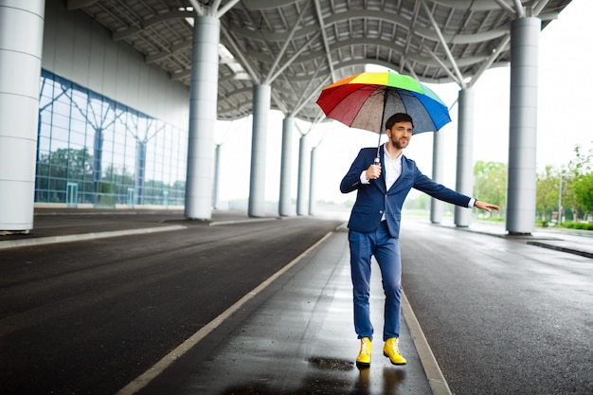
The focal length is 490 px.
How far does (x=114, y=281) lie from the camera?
25.0ft

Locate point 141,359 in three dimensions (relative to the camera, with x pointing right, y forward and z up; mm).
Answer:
(-1272, 4000, -1330)

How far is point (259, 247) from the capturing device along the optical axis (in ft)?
47.2

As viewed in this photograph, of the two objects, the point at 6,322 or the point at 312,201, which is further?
the point at 312,201

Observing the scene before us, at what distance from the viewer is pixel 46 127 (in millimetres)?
34688

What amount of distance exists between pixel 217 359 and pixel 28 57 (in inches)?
474

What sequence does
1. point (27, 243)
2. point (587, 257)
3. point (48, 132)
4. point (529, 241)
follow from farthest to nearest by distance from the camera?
point (48, 132) → point (529, 241) → point (587, 257) → point (27, 243)

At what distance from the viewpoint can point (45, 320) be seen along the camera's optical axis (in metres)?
5.13

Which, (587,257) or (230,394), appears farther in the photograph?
(587,257)

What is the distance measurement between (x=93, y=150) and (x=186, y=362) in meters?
40.8

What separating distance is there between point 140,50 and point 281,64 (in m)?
13.9

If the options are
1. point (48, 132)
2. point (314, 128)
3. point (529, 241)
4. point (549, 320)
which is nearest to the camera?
point (549, 320)

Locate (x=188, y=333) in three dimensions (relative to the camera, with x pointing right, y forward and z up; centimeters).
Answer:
(-107, 485, -136)

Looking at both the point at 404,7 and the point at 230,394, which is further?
the point at 404,7

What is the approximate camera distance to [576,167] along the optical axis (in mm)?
47688

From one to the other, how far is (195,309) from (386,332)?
8.95ft

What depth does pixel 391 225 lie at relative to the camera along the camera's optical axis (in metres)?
4.09

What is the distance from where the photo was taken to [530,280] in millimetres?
9453

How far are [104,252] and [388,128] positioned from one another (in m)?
9.10

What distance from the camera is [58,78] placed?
36188mm

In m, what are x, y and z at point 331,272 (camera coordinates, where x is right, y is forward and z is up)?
(0.68, 9.61, -1.48)

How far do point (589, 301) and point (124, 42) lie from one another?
4516 centimetres

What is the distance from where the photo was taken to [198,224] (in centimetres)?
2406
